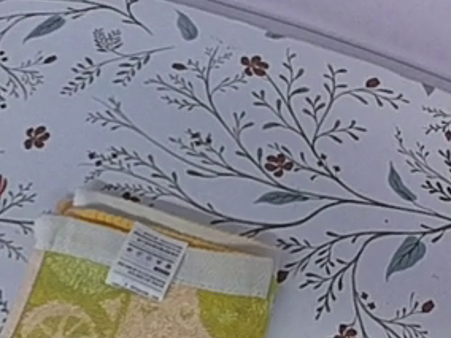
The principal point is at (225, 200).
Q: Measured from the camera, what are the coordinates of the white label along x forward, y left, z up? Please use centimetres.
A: (26.6, 3.9, -3.3)
